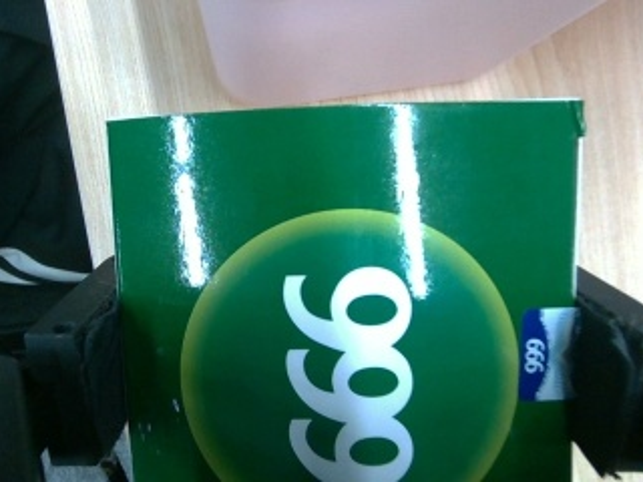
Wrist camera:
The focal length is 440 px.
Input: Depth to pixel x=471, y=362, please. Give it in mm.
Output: 75 mm.
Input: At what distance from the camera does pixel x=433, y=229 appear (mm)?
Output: 72 mm.
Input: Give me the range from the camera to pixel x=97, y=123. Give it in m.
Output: 0.212 m.
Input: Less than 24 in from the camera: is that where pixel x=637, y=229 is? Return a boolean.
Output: True
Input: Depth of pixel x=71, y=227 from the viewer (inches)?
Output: 12.0 in.
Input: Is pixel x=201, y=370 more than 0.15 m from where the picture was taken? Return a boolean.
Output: False
